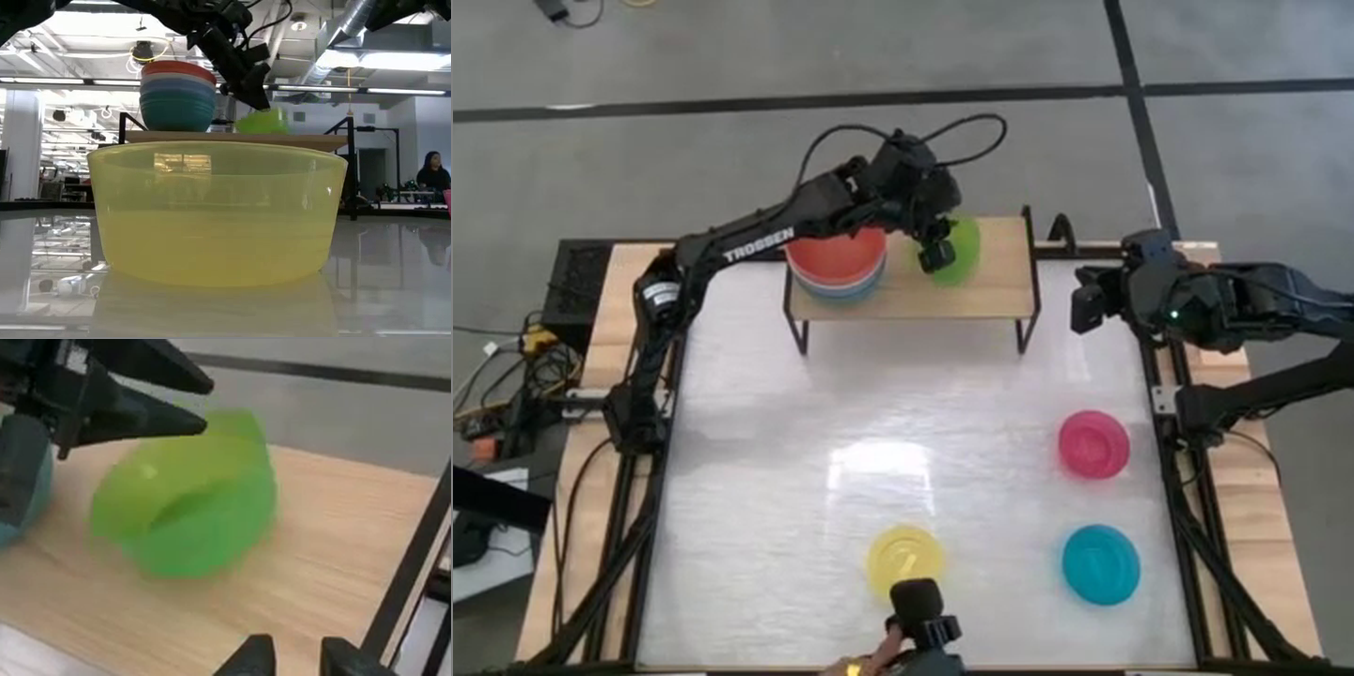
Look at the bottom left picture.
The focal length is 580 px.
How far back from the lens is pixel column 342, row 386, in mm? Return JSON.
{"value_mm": 2172}
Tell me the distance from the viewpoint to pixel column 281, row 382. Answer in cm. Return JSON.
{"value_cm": 229.1}
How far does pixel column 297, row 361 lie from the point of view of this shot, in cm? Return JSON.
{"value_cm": 237.1}
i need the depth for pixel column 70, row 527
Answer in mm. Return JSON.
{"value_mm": 434}
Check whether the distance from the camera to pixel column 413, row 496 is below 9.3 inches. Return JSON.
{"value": false}
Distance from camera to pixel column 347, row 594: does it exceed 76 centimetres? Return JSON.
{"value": false}
